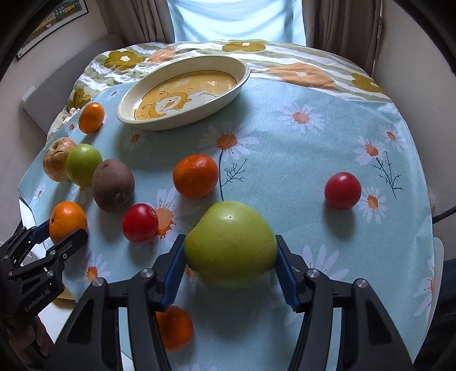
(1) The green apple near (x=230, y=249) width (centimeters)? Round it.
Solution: Approximately 5 centimeters.
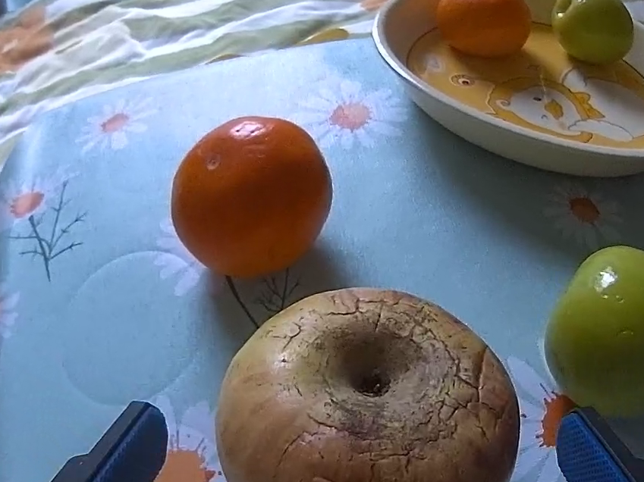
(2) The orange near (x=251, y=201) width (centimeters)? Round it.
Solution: Approximately 6 centimeters.
